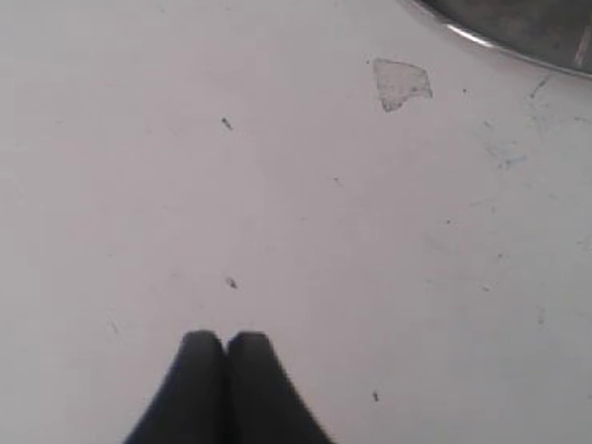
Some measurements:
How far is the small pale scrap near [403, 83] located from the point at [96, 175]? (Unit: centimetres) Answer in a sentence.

The straight-line distance between the small pale scrap near [403, 83] and the point at [96, 175] is 12.3 cm.

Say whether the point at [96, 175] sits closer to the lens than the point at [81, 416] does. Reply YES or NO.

NO

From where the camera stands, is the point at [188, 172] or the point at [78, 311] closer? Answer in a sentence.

Measured from the camera, the closer of the point at [188, 172] and the point at [78, 311] is the point at [78, 311].

